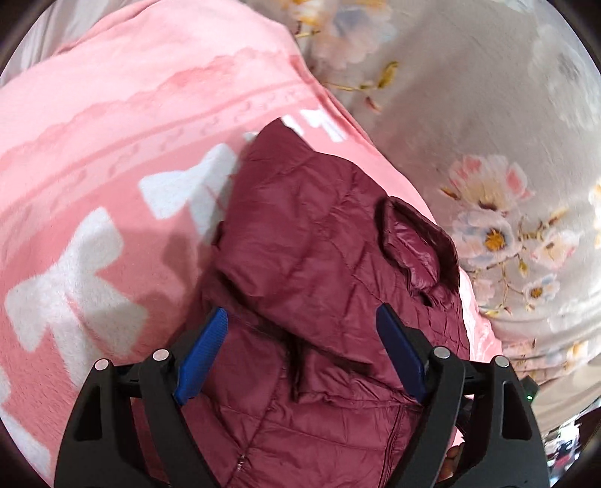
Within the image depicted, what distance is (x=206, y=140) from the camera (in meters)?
0.219

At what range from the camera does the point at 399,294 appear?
0.301 metres

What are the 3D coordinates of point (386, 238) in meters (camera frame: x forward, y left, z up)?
(0.318, -0.124, 0.006)

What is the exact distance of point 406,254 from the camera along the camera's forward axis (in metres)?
0.357

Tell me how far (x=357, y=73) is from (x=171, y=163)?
39.5 centimetres

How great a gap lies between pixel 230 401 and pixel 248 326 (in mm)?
55

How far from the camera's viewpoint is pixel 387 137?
0.437m

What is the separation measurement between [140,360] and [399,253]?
339 millimetres

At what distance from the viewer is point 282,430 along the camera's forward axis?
0.122 m

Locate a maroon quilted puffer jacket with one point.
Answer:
(319, 263)

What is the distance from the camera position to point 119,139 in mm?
150

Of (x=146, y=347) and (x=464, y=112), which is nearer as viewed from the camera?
(x=146, y=347)

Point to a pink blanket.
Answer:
(113, 131)

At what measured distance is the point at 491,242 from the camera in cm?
45.6

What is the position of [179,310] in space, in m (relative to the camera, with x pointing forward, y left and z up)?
(0.138, 0.082, -0.046)

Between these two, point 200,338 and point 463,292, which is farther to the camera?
point 463,292

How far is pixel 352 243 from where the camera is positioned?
0.886 ft

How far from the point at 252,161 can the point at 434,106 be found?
1.194 ft

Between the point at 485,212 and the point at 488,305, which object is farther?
the point at 488,305
